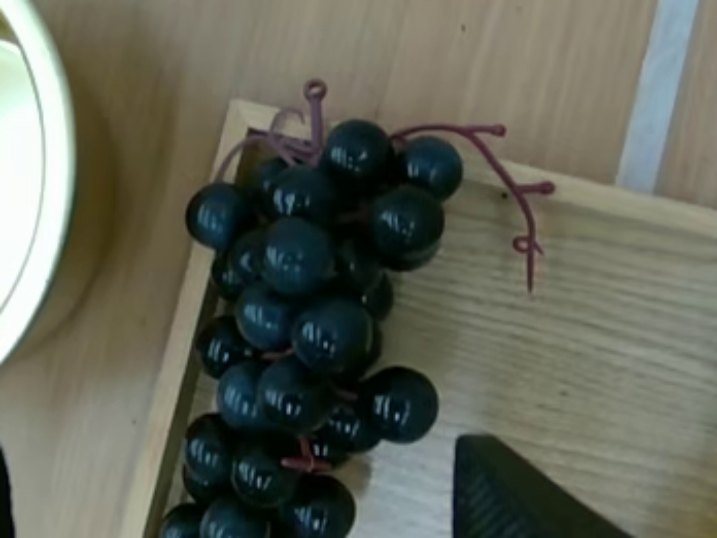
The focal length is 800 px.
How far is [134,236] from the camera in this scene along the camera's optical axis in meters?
0.290

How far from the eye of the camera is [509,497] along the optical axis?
0.308 feet

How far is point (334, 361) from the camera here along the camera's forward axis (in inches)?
8.14

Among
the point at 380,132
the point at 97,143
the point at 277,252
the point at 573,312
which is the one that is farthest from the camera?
the point at 97,143

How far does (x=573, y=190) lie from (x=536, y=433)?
0.078 meters

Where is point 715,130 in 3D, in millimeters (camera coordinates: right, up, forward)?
(114, 44, 258)

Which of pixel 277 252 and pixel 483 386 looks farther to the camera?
pixel 483 386

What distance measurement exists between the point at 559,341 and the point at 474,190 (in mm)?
55

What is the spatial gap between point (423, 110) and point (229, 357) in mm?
106

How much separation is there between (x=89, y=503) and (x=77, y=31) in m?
0.177

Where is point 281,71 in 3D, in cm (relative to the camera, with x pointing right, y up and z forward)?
(-2.8, 7.1, 28.2)

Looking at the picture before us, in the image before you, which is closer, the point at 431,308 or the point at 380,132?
the point at 380,132

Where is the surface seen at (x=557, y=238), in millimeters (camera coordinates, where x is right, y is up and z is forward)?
(63, 10, 256)

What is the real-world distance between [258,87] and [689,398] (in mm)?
176

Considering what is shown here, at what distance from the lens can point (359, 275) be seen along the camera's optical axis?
0.736 feet

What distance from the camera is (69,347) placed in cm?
29.3

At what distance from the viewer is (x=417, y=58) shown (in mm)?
274

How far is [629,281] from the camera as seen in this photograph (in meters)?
0.253

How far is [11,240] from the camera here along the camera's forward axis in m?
0.296

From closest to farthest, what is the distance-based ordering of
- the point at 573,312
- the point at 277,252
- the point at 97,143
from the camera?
the point at 277,252
the point at 573,312
the point at 97,143

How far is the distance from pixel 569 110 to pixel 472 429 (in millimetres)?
109

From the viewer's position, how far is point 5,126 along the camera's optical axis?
0.974 feet

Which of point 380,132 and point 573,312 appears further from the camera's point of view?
point 573,312
